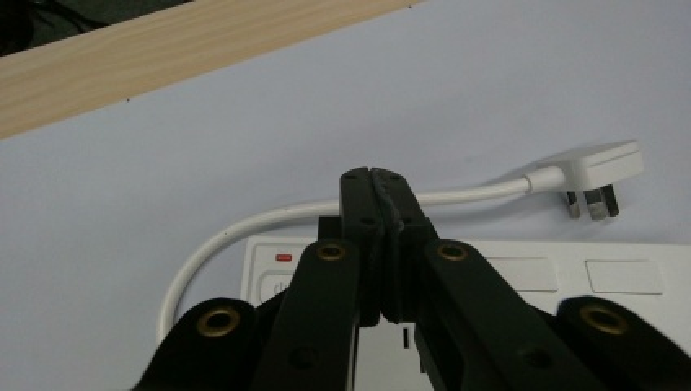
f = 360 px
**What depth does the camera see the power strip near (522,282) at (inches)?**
5.9

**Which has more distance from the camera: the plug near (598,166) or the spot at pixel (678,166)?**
spot at pixel (678,166)

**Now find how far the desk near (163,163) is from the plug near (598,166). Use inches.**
8.9

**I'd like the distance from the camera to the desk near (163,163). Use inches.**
8.1

